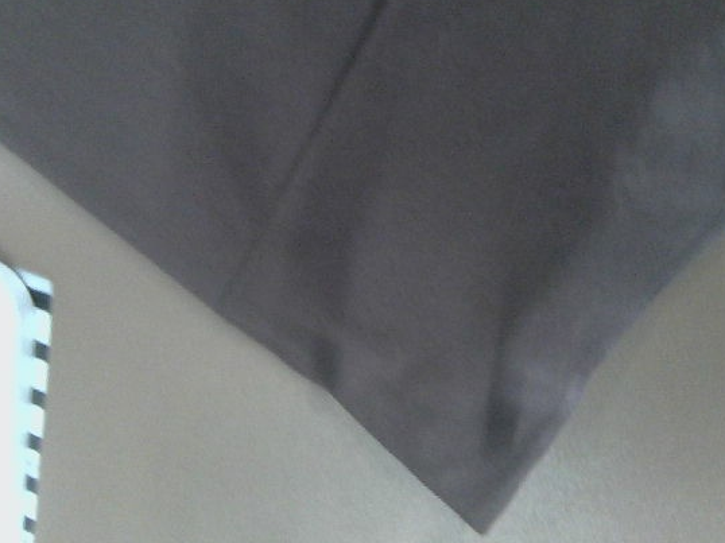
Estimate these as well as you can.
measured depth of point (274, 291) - 203 millimeters
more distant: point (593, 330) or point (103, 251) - Point (103, 251)
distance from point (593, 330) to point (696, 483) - 58 millimeters
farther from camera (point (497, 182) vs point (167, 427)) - Point (167, 427)
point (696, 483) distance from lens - 191 millimeters
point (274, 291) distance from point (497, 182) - 79 millimeters
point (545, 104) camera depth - 173 millimeters
